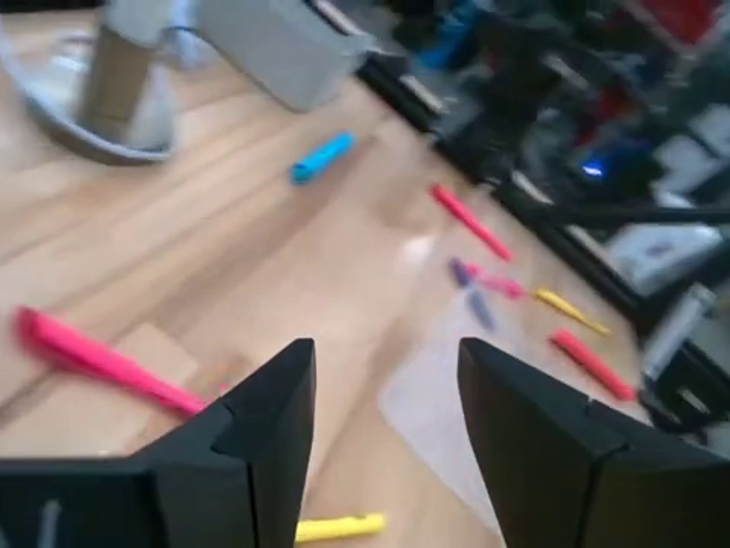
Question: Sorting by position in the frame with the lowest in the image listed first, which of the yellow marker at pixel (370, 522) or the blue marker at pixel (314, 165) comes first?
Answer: the yellow marker

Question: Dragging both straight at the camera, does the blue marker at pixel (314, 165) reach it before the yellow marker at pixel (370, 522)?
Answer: no

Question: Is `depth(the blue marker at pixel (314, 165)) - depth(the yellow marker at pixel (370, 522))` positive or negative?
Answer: positive

